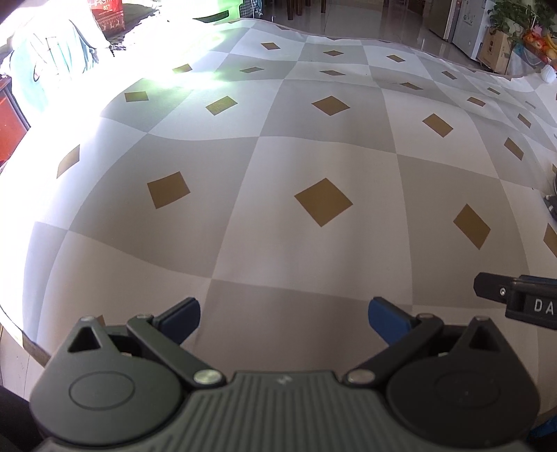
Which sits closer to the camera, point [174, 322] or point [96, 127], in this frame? point [174, 322]
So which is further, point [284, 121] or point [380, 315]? point [284, 121]
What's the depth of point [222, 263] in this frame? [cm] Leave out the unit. 21.9
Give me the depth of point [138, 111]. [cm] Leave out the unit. 33.8
